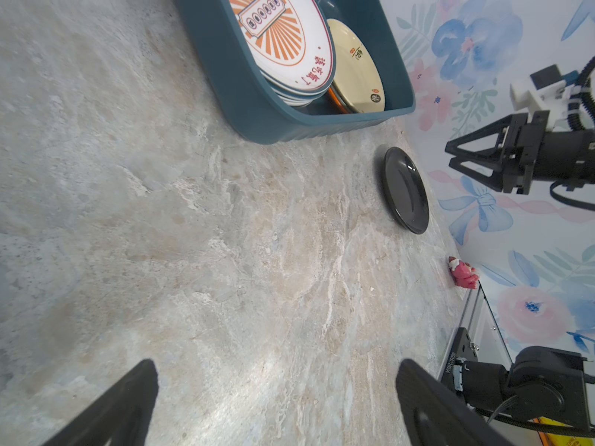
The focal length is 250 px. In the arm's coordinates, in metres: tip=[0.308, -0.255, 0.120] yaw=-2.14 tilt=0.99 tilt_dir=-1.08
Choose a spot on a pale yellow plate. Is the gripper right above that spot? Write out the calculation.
Pale yellow plate: at (358, 82)
Where the gripper would land: (188, 348)
Gap right in the picture ≈ 0.222 m
Gap up in the picture ≈ 0.360 m
Picture right, in the arm's axes = (cos(yaw), sin(yaw)) = (cos(-2.14), sin(-2.14)) = (-0.539, -0.842)
Picture up, in the arm's axes = (-sin(yaw), cos(yaw)) = (0.842, -0.539)
Move = gap right * picture right + gap up * picture up = 0.222 * (-0.539, -0.842) + 0.360 * (0.842, -0.539) = (0.183, -0.381) m
Target = tip + move = (0.308, -0.255) + (0.183, -0.381) = (0.491, -0.636) m
Distance to move = sqrt(0.183^2 + (-0.381)^2) = 0.423 m
Lined up (within 0.02 m)? 0.423 >= 0.02, so no
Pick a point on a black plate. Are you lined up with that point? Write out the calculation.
Black plate: at (403, 184)
Where the gripper would land: (188, 348)
Gap right in the picture ≈ 0.352 m
Gap up in the picture ≈ 0.235 m
Picture right, in the arm's axes = (cos(yaw), sin(yaw)) = (cos(-2.14), sin(-2.14)) = (-0.539, -0.842)
Picture up, in the arm's axes = (-sin(yaw), cos(yaw)) = (0.842, -0.539)
Move = gap right * picture right + gap up * picture up = 0.352 * (-0.539, -0.842) + 0.235 * (0.842, -0.539) = (0.008, -0.423) m
Target = tip + move = (0.308, -0.255) + (0.008, -0.423) = (0.316, -0.678) m
Distance to move = sqrt(0.008^2 + (-0.423)^2) = 0.423 m
Lined up (within 0.02 m)? 0.423 >= 0.02, so no
